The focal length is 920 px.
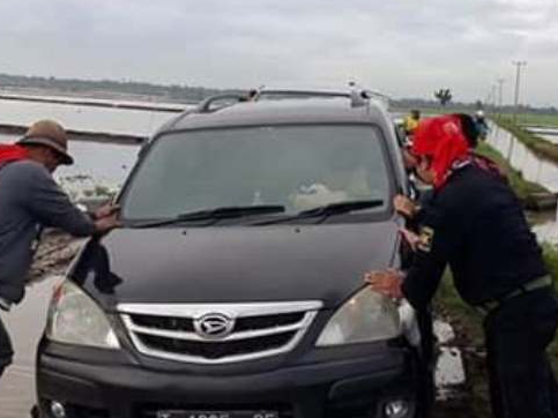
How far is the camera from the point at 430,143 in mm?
4198

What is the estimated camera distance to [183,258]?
4.44 metres

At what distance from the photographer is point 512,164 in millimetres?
33931

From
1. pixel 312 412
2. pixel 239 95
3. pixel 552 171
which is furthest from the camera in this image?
pixel 552 171

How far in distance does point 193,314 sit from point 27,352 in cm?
375

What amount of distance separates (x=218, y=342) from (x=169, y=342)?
0.80ft

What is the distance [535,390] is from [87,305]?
207 cm

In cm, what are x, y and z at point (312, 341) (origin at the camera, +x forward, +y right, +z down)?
(398, 14, 57)

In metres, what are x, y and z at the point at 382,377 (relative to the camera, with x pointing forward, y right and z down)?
(3.96, 0.45, 0.73)

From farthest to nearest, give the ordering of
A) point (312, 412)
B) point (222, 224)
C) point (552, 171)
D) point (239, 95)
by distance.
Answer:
point (552, 171)
point (239, 95)
point (222, 224)
point (312, 412)

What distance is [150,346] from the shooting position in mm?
4093

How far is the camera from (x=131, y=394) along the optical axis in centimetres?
398

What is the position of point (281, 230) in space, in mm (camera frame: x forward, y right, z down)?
(4698, 12, 110)

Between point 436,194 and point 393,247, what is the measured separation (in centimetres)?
55

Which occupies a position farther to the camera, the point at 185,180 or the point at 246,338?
the point at 185,180

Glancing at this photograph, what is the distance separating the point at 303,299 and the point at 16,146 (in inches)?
76.5

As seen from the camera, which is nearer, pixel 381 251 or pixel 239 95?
pixel 381 251

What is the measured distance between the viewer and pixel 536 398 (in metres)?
3.90

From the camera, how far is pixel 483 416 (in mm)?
5781

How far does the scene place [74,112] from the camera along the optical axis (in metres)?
68.4

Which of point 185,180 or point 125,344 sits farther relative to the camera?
point 185,180

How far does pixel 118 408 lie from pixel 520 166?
31.3m

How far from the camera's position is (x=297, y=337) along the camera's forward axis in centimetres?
399
